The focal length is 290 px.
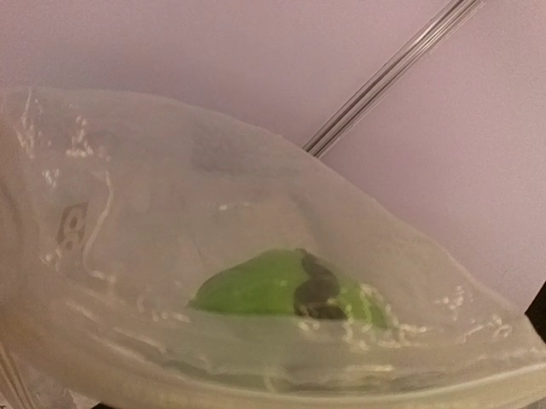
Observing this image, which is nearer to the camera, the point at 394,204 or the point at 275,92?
the point at 275,92

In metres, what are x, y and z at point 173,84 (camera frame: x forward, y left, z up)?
(0.370, 0.151, 0.181)

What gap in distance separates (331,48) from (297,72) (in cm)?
7.4

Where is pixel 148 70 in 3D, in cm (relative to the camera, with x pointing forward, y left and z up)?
(32.9, 17.5, 18.8)

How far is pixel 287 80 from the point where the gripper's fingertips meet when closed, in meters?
0.462

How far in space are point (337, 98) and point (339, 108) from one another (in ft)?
0.111

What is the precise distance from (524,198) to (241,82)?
52.1 cm

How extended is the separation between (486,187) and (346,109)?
0.329 m

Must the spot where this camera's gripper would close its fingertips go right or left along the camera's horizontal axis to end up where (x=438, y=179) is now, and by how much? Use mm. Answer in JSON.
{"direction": "right", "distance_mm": 301}

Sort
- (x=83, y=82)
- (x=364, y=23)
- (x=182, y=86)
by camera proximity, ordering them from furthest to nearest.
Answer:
1. (x=364, y=23)
2. (x=182, y=86)
3. (x=83, y=82)

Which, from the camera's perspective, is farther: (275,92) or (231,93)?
(275,92)

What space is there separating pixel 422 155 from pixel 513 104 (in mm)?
214

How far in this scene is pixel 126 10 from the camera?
0.812ft

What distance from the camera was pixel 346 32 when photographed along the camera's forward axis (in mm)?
418

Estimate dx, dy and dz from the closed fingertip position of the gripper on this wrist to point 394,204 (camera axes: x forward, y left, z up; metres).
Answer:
(0.449, -0.230, 0.064)

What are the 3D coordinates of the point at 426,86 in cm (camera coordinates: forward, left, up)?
(49.6, -30.2, 25.2)

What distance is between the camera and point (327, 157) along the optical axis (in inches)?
25.64

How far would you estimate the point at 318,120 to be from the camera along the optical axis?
0.590 m

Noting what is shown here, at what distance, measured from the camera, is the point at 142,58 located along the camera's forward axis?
12.25 inches

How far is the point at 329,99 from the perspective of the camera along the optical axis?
0.548m

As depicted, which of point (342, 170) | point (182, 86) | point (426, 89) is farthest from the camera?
point (342, 170)

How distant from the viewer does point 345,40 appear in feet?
1.421

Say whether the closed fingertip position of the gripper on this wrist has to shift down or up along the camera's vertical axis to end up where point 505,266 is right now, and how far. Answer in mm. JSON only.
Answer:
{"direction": "down", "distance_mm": 46}

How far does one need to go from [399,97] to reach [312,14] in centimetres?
27.1

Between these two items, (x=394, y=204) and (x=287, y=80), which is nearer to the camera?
(x=287, y=80)

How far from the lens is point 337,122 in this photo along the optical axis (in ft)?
1.969

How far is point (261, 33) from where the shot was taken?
0.363 m
